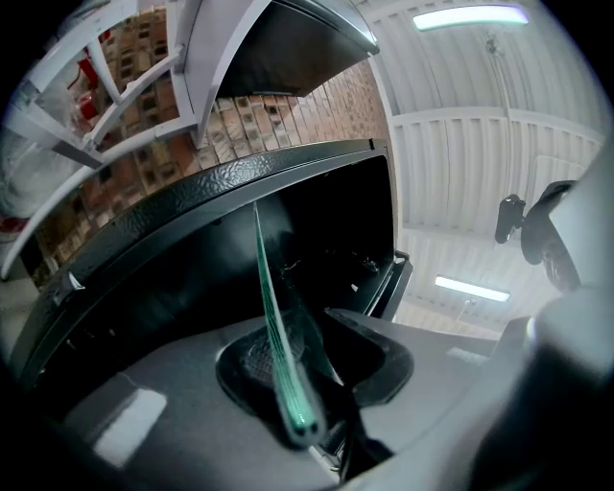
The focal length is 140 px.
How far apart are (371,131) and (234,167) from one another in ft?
4.345

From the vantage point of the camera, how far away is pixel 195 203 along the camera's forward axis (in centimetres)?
7.9

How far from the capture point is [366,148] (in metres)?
0.212

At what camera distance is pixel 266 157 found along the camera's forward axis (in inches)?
4.24

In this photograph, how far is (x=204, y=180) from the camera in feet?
0.266

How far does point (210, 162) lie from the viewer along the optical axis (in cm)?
36.7

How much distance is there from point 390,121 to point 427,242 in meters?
1.821

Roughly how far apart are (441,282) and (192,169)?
2.741 m

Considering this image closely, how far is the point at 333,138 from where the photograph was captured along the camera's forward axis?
688mm

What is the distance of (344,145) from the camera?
0.173 meters

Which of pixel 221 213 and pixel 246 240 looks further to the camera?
pixel 246 240

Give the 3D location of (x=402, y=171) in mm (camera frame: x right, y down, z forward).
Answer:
(1307, -979, 1702)

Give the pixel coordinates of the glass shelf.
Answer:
[274, 315]

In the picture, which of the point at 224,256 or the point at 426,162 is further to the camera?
the point at 426,162

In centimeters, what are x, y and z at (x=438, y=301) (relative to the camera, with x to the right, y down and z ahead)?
(262.9, 122.8, 221.4)

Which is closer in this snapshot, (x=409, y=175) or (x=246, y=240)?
(x=246, y=240)

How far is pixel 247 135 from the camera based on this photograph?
1.374ft

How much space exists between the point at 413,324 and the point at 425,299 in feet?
3.805
